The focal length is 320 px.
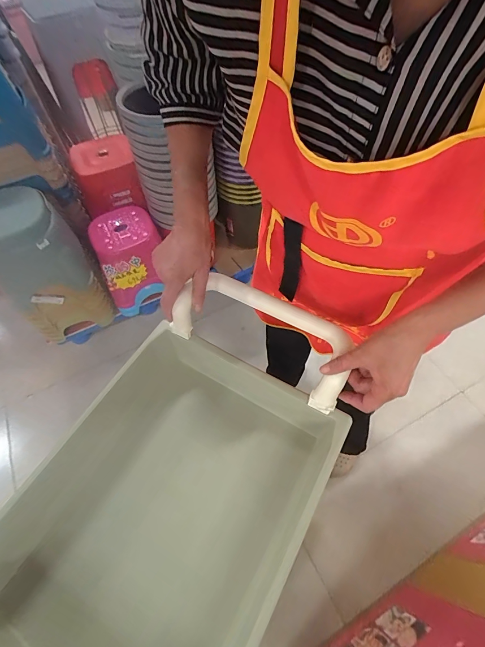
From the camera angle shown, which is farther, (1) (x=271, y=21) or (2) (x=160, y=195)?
(2) (x=160, y=195)

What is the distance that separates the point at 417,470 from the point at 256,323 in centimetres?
81.1

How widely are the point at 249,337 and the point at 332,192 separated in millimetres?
1137

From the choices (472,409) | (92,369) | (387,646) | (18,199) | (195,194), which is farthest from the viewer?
(92,369)

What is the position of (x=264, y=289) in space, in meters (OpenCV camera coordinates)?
(0.045, -0.069, 0.649)

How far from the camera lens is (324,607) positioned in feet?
3.06

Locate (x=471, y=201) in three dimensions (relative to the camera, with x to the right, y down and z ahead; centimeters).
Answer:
(17.5, -9.3, 24.6)

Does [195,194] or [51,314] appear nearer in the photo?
[195,194]

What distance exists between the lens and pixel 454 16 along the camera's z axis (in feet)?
0.52

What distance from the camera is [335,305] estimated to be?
49.4 centimetres

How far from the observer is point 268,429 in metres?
0.53

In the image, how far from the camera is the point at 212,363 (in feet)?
1.83

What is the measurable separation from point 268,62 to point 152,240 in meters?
1.02

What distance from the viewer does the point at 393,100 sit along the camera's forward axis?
0.656 feet

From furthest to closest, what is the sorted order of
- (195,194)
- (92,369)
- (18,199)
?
(92,369), (18,199), (195,194)

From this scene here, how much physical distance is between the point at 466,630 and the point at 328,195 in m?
0.84

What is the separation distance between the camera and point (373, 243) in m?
0.32

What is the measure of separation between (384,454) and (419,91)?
122.9cm

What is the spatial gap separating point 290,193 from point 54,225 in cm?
96.2

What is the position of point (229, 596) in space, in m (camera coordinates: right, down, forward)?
(-0.016, 0.348, 0.410)

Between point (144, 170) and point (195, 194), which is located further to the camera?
point (144, 170)

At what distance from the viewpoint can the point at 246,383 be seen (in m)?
0.55

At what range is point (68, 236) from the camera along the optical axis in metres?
1.13
